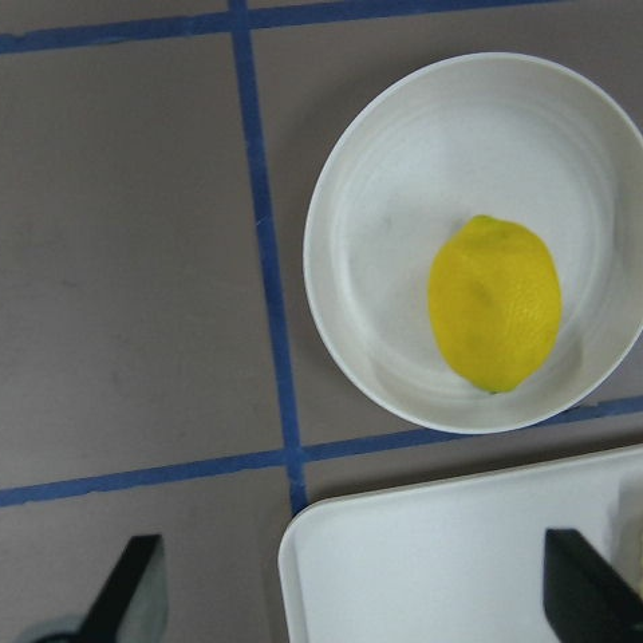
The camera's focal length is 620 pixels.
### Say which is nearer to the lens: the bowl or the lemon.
the lemon

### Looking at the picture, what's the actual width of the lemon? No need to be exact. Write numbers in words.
seven centimetres

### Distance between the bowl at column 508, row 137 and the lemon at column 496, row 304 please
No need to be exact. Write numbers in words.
eleven centimetres

